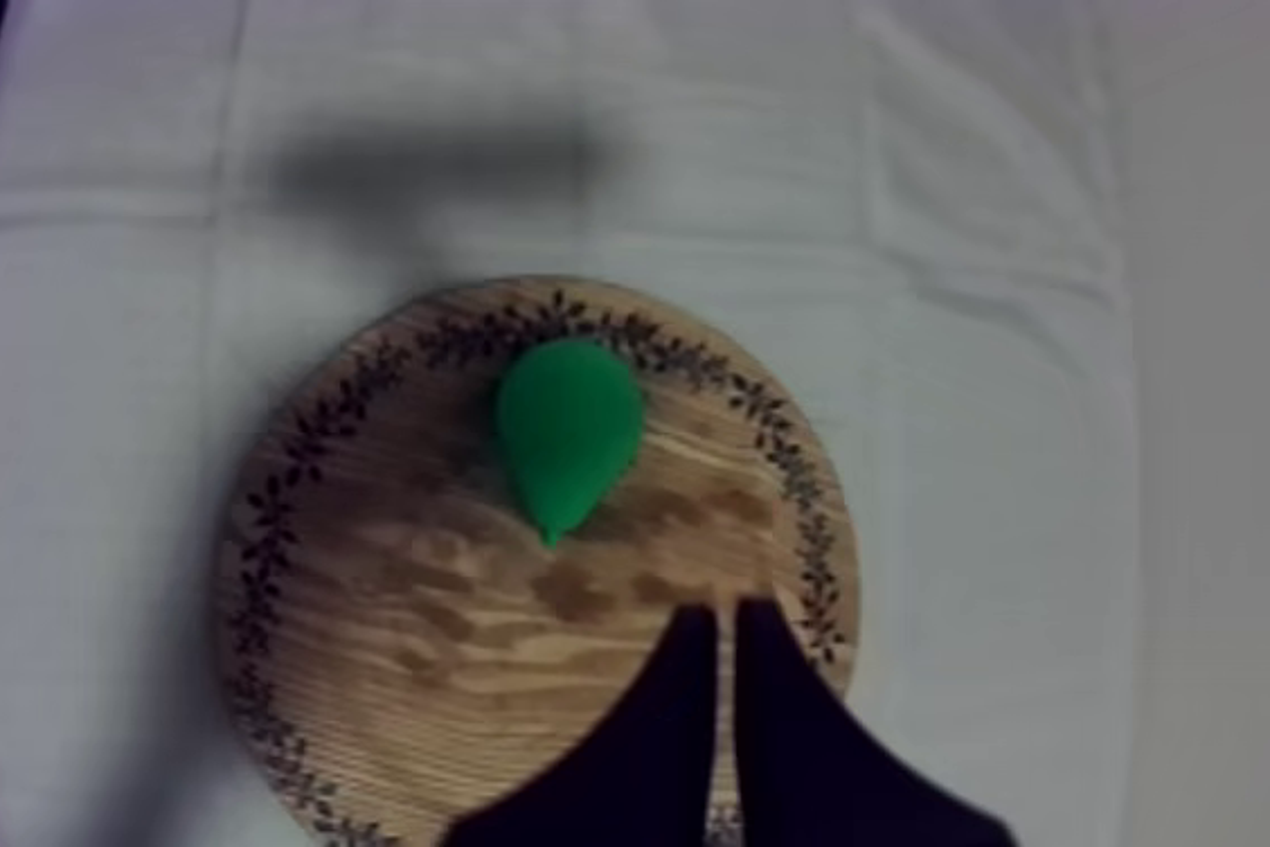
Tell me if the pear near (568, 429) is wider than 10 cm. Answer yes or no.
no

The pear near (568, 429) — depth, in cm?
About 33.5 cm.

Find the distance between the board near (431, 656) and the camera. In cm, please.
It's roughly 35.5 cm from the lens.

